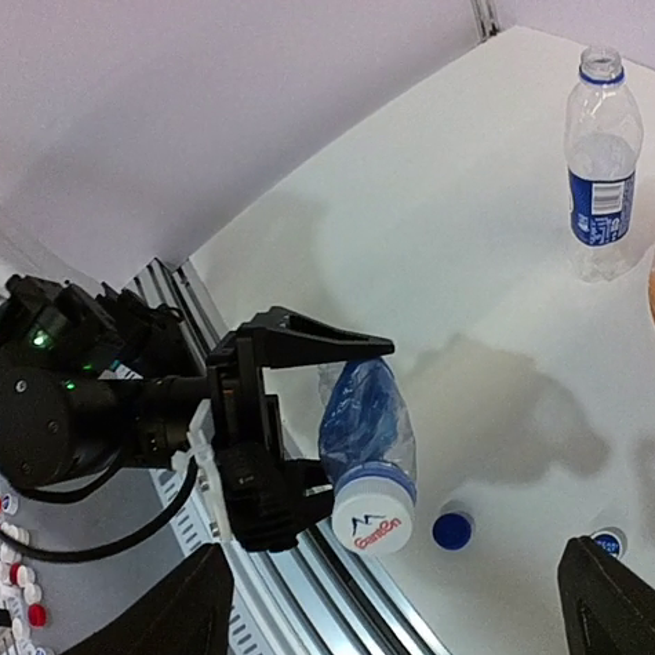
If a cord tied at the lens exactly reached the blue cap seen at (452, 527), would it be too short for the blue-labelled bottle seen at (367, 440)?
no
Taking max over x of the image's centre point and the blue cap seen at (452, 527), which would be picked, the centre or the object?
the object
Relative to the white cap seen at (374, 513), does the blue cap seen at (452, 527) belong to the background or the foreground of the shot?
the background
